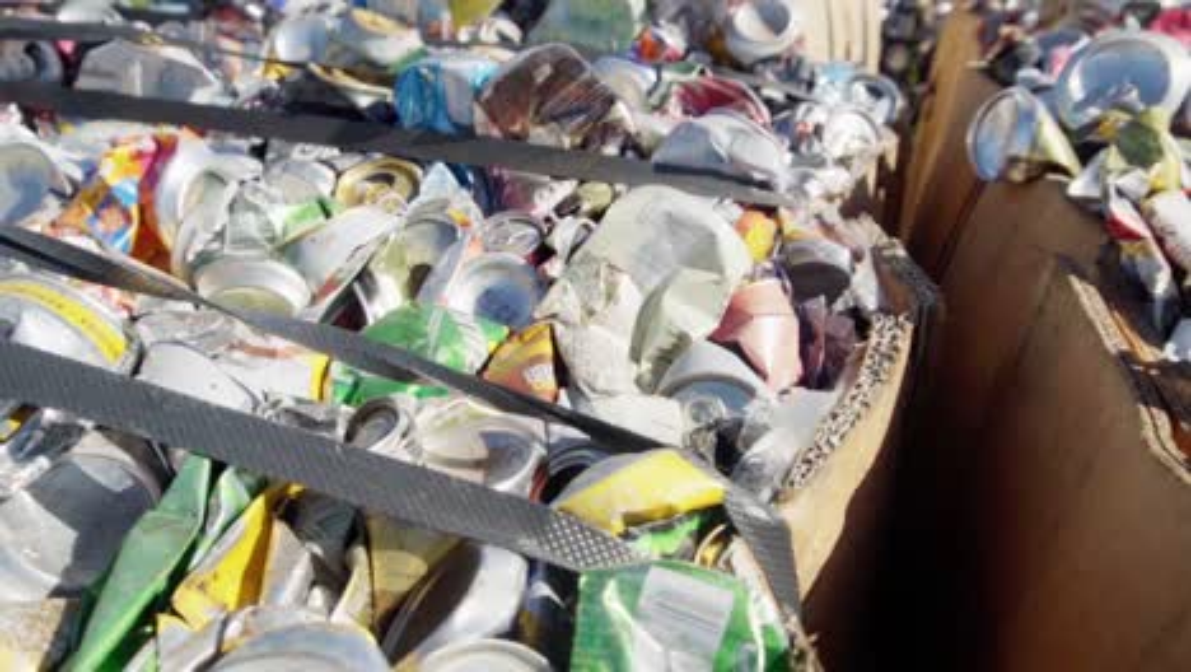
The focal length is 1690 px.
farther item, the crushed aluminum can seen at (665, 238) vs the shiny metal can seen at (459, 602): The crushed aluminum can.
camera depth of the point at (433, 232): 91.9 centimeters.
the point at (515, 454) camera range: 72.4 centimeters.
